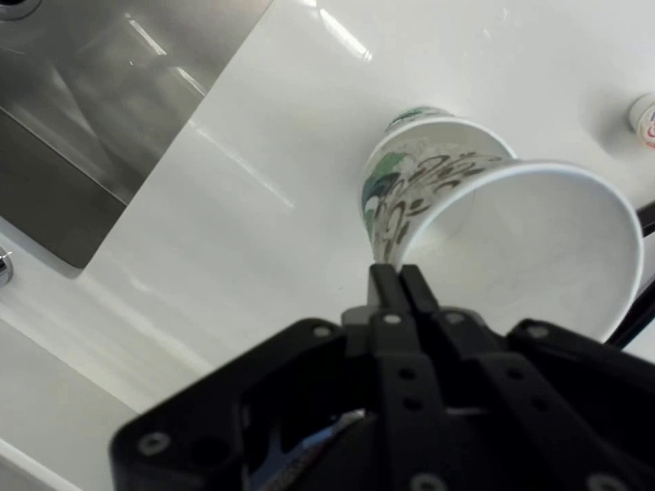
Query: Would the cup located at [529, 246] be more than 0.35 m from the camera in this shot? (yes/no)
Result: no
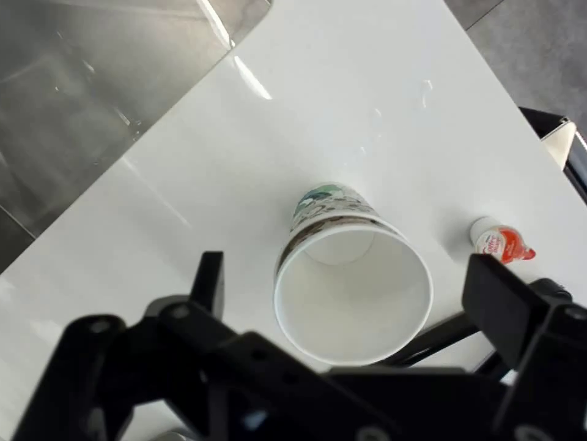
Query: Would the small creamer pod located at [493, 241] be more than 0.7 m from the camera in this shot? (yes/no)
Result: no
